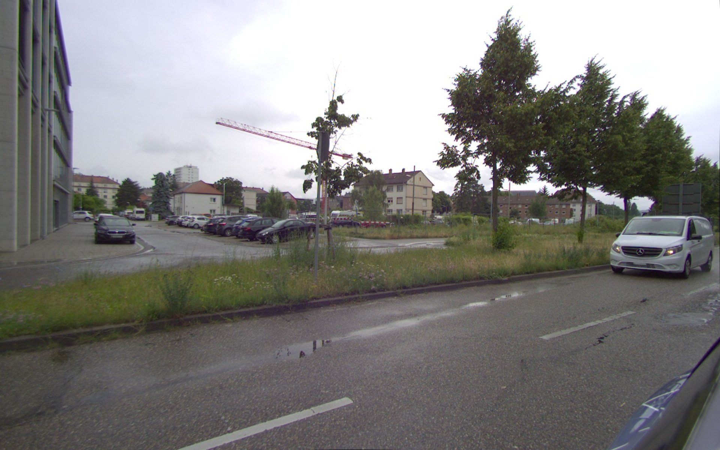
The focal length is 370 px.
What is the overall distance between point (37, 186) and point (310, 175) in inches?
765

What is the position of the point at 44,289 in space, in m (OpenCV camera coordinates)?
(-5.45, 1.16, 6.53)

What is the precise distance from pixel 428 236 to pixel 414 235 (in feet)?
4.59

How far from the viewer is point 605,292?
26.9 feet

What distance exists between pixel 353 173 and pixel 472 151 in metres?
8.41

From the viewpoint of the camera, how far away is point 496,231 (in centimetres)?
1612

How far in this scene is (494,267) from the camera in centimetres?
974

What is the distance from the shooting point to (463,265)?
9.98m

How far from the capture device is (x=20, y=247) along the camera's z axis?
57.1 feet

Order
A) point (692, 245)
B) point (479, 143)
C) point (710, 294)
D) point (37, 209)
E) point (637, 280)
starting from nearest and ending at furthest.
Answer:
point (710, 294) → point (637, 280) → point (692, 245) → point (479, 143) → point (37, 209)

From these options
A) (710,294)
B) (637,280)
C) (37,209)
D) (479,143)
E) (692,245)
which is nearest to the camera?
(710,294)

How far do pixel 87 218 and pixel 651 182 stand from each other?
3066 inches

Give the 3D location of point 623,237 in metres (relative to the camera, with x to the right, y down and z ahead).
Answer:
(8.64, 0.53, 11.99)

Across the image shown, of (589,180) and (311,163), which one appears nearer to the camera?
(311,163)

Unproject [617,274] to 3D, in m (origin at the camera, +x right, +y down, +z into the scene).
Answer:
(7.98, 1.58, 11.32)

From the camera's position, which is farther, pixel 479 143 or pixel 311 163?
pixel 479 143

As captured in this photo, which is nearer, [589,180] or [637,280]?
[637,280]

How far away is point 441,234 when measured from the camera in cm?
2873

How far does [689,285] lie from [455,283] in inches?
246

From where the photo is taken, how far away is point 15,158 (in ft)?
47.3

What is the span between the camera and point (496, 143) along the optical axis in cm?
1514

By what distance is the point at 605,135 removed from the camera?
21.9m

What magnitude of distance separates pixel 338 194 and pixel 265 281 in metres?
4.03
